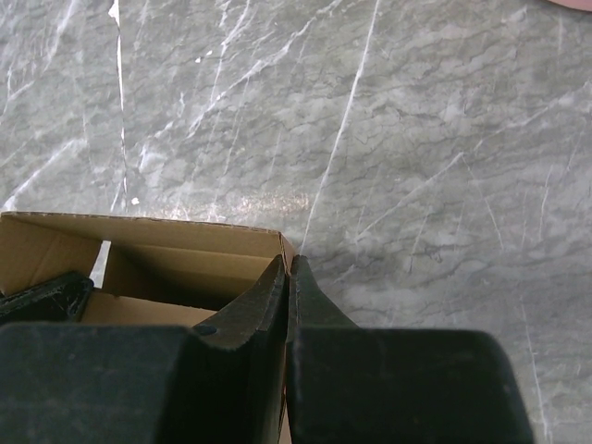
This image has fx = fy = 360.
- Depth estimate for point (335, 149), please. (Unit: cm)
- Point (335, 149) sits 26.1 cm from the camera.
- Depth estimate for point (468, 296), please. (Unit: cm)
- Point (468, 296) sits 24.0 cm from the camera.
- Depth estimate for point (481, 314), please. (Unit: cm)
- Point (481, 314) sits 23.8 cm from the camera.
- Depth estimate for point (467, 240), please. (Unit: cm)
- Point (467, 240) sits 24.2 cm from the camera.
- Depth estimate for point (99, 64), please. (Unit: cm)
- Point (99, 64) sits 30.0 cm from the camera.
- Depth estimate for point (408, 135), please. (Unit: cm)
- Point (408, 135) sits 25.2 cm from the camera.
